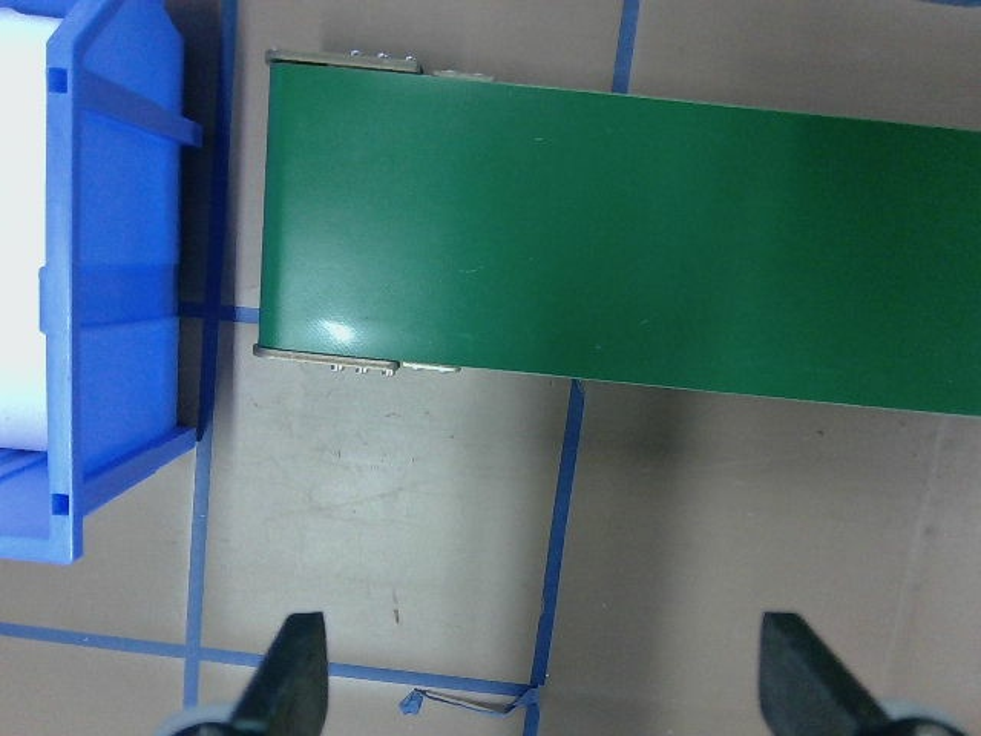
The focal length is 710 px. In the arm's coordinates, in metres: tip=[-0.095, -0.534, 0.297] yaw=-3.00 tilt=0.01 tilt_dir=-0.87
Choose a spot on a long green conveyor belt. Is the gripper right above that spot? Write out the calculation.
Long green conveyor belt: pixel (457, 223)
Where the gripper would land: (519, 409)
Offset right in the image ≈ -0.032 m
Offset up in the image ≈ 0.114 m
Image right, in the arm's axes = (cos(yaw), sin(yaw)) = (cos(-3.00), sin(-3.00)) = (-0.990, -0.141)
Image up, in the arm's axes = (-sin(yaw), cos(yaw)) = (0.141, -0.990)
Move = offset right · image right + offset up · image up = -0.032 · (-0.990, -0.141) + 0.114 · (0.141, -0.990) = (0.048, -0.108) m
New position = tip + move = (-0.095, -0.534) + (0.048, -0.108) = (-0.047, -0.642) m
Length of the move = √(0.048² + (-0.108)²) = 0.118 m
Lined up (within 0.02 m)? 0.118 ≥ 0.02, so no
